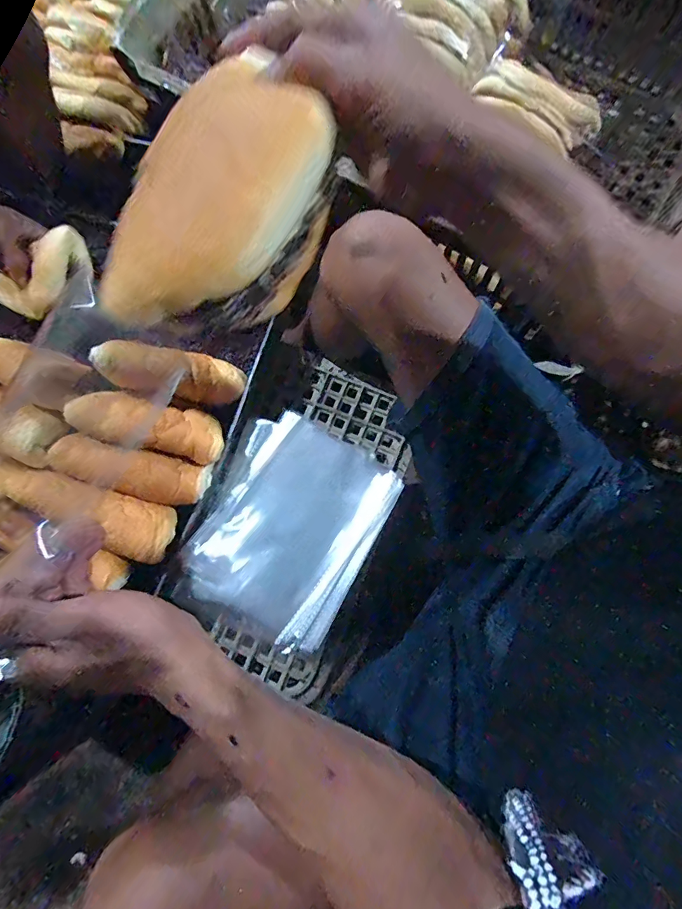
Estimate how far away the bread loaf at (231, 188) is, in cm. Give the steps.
Edges: (256, 48), (164, 324)
Real size ≈ 12.7 cm
Size in the image = √((256 - 164)² + (324 - 48)²) = 291 px
Focal length ≈ 430 px
Distance from the camera = focal length × real size / size in the image = 430 × 12.7 / 291 = 18.8 cm
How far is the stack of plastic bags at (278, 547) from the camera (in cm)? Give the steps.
Edges: (332, 434), (231, 625)
Real size ≈ 24.5 cm
Size in the image = √((332 - 231)² + (625 - 434)²) = 216 px
Distance from the camera = focal length × real size / size in the image = 430 × 24.5 / 216 = 48.8 cm
